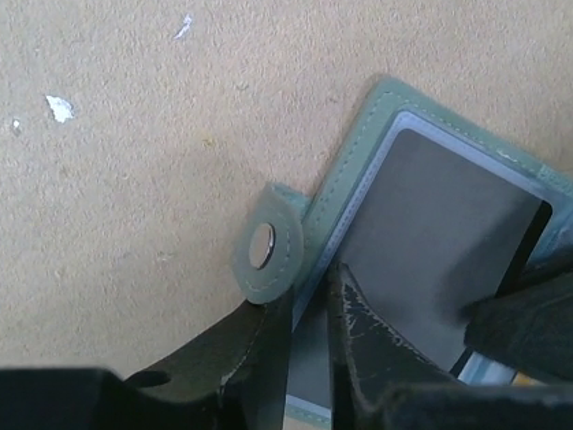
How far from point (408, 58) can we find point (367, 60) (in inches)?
0.47

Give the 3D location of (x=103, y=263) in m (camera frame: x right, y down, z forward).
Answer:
(-0.048, 0.013, 0.148)

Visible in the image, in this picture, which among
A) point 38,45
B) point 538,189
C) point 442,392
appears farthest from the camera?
point 538,189

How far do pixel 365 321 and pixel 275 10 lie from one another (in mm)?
82

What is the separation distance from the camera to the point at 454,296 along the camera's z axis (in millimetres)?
161

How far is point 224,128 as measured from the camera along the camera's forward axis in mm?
142

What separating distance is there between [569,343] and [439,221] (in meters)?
0.048

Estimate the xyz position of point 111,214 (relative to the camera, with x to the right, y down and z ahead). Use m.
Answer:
(-0.045, 0.000, 0.144)

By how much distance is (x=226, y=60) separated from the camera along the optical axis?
13.7cm

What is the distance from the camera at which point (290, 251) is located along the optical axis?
14.5 centimetres

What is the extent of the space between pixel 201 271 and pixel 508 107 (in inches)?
3.96

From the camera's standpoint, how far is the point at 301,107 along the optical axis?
143 millimetres

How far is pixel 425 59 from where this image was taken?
14.3 centimetres

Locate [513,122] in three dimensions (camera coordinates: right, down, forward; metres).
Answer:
(0.068, -0.028, 0.152)

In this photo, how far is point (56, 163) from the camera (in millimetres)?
139

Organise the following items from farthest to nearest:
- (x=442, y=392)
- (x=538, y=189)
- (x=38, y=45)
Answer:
(x=538, y=189)
(x=38, y=45)
(x=442, y=392)

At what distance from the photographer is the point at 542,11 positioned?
0.144 meters

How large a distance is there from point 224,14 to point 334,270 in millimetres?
71

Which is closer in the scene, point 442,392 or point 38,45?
point 442,392

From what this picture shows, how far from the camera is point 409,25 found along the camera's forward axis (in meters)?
0.140

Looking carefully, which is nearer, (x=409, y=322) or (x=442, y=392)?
(x=442, y=392)

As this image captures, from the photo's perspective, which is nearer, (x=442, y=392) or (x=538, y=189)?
(x=442, y=392)

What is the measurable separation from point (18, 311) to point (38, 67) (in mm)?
64
